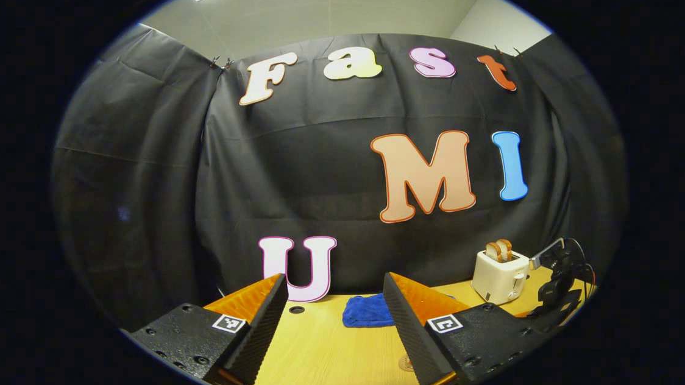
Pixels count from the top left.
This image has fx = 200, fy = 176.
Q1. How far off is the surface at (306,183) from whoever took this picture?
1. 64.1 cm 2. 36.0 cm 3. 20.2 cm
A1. 1

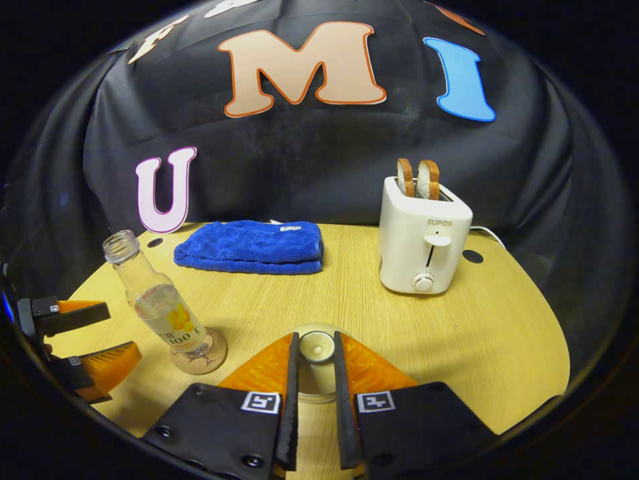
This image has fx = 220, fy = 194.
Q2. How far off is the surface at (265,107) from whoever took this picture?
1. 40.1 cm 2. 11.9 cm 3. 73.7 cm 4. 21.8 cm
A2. 1

